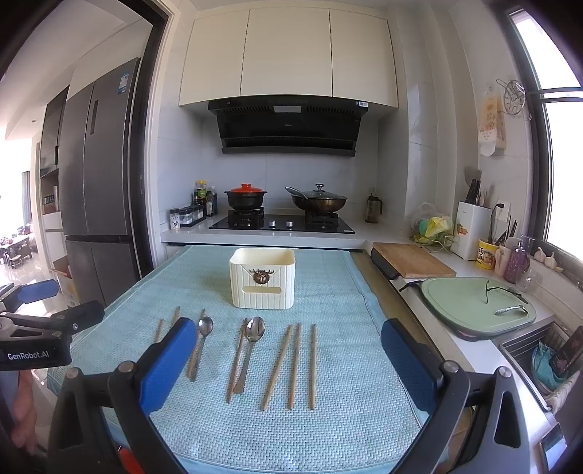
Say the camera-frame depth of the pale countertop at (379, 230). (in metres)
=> 1.182
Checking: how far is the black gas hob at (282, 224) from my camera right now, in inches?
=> 46.7
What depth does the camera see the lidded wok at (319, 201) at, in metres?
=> 1.119
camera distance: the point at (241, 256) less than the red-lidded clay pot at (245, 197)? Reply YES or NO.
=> YES.
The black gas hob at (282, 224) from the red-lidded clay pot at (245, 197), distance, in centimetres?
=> 25.8
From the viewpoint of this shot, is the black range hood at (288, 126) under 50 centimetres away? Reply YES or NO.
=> NO.
